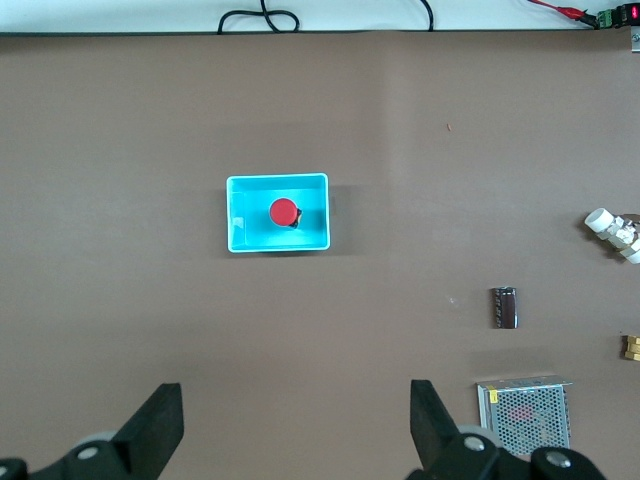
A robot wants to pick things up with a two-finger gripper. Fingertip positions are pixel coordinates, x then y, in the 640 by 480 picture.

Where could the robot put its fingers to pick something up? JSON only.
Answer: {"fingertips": [[490, 306], [519, 306]]}

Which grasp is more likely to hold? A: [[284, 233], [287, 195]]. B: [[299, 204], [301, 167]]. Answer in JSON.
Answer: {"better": "A", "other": "finger_hits_object"}

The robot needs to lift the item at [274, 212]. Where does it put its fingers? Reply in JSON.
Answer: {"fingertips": [[265, 214], [305, 214]]}

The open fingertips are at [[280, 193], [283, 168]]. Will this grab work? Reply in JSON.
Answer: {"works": true}

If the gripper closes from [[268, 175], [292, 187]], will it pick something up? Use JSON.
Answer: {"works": false, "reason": "finger_hits_object"}

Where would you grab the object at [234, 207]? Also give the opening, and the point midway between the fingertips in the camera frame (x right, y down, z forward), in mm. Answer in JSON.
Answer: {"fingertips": [[256, 165], [267, 199]], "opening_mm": 53, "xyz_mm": [-92, -93, 581]}

